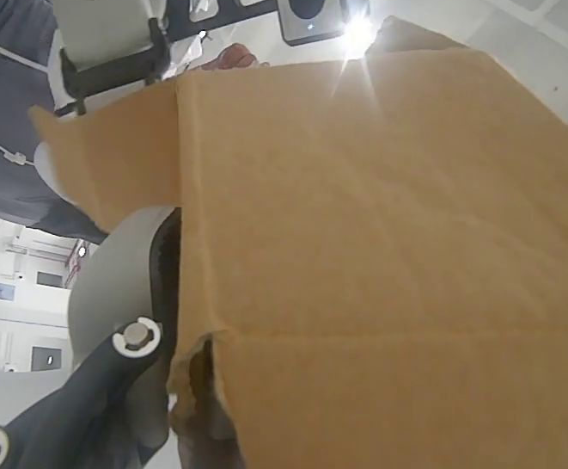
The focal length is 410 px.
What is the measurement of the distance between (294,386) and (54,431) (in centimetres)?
4.2

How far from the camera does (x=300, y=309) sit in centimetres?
7.8

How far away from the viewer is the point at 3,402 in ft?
1.104

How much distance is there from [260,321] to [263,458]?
2.3cm

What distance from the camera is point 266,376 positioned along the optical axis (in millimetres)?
68

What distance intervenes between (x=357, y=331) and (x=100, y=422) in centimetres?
4.9

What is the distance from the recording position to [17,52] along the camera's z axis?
0.632 m

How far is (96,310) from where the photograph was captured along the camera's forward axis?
0.093m

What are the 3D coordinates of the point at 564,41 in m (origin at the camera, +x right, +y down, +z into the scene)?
(2.997, -2.071, 5.033)

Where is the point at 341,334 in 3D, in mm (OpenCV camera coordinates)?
(10, 18, 76)

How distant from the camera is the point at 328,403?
6.7cm

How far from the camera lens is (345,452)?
0.207 feet

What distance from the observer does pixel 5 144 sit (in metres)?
0.625

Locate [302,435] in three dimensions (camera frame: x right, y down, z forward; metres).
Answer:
(0.003, 0.030, 0.063)

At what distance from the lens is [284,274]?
0.271 feet
